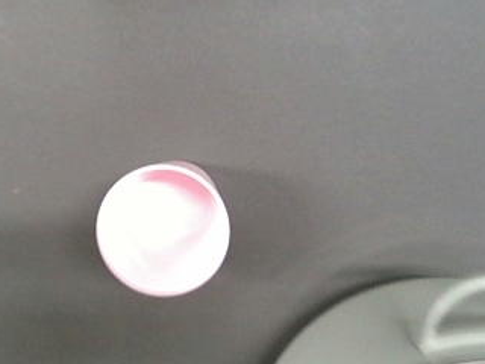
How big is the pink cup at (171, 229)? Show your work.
True size ~ 8.0 cm
Edge pixels: (96, 229), (229, 229)
Apparent size = 229 - 96 = 133 px
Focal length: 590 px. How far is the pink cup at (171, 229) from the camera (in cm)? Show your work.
Distance = focal length * true size / apparent size = 590 * 8.0 / 133 = 35.5 cm
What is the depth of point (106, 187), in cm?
41.9
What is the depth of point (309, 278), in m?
0.414
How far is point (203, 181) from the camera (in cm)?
36.0
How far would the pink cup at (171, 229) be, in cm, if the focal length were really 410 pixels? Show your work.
Distance = focal length * true size / apparent size = 410 * 8.0 / 133 = 24.7 cm
